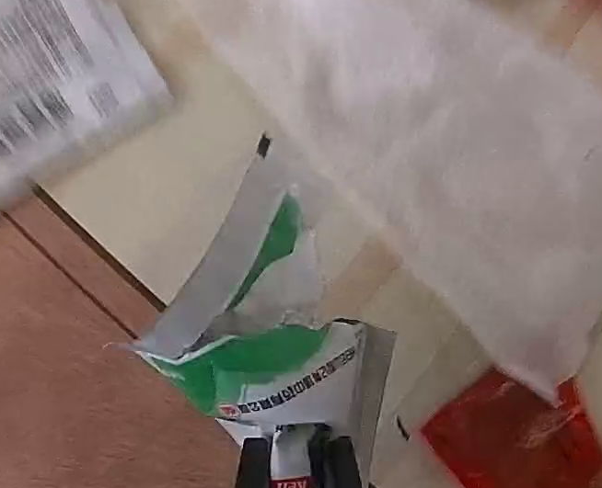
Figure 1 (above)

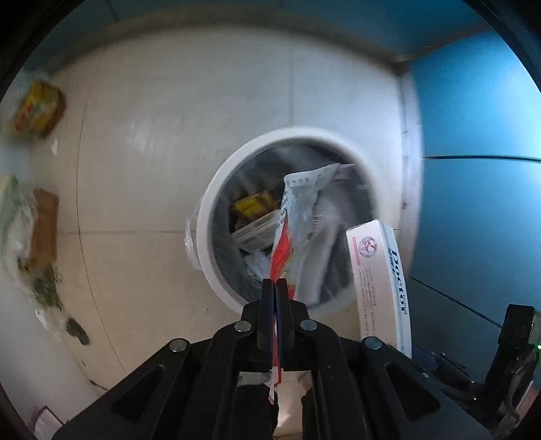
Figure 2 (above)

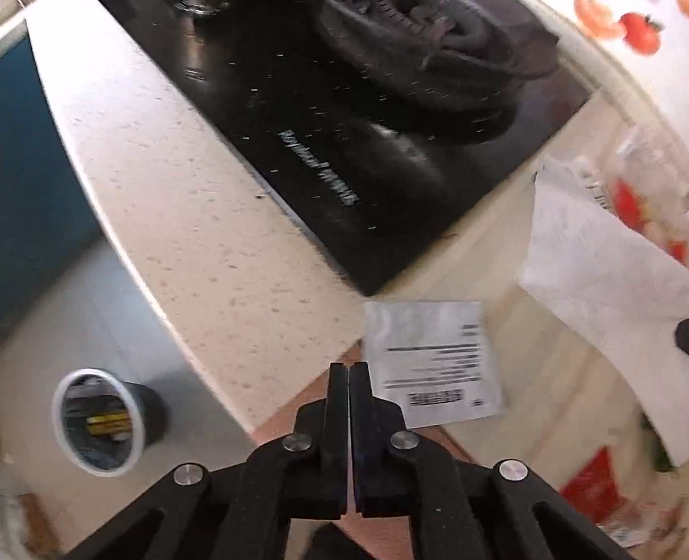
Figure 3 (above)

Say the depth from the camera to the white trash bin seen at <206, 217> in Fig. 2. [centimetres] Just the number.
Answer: 22.3
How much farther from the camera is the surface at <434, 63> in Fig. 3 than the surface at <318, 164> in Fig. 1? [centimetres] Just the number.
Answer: 3.7
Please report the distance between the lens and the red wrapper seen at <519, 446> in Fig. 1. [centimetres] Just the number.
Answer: 21.7
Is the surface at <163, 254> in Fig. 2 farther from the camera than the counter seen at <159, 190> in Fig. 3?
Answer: yes
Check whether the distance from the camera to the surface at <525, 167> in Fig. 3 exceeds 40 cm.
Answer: no
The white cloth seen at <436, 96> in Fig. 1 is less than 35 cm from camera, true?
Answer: yes
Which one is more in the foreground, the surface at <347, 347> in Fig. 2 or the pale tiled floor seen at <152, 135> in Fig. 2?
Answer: surface at <347, 347> in Fig. 2
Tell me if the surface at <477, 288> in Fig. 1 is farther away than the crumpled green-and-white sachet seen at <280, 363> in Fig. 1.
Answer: yes
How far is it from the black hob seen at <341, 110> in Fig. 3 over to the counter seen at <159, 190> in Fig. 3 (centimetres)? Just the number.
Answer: 14.8
